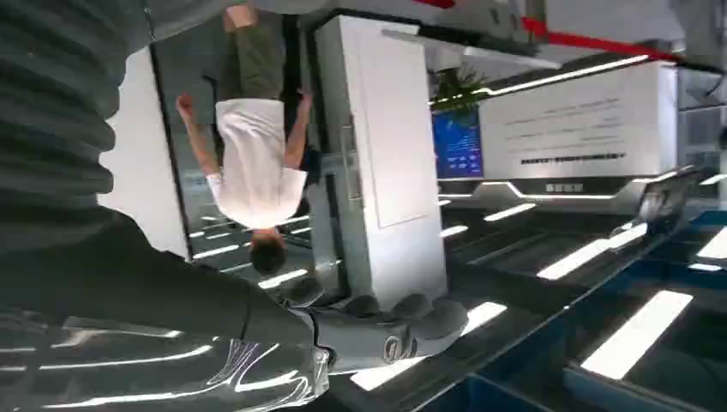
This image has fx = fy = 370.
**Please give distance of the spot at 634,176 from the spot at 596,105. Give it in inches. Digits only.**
53.7

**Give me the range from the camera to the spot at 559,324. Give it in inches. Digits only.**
102.9

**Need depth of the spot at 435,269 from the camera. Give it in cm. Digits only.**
371.1

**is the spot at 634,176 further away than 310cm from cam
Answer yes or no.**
yes

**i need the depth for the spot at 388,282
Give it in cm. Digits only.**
334.5

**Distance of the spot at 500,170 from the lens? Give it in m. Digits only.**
7.961

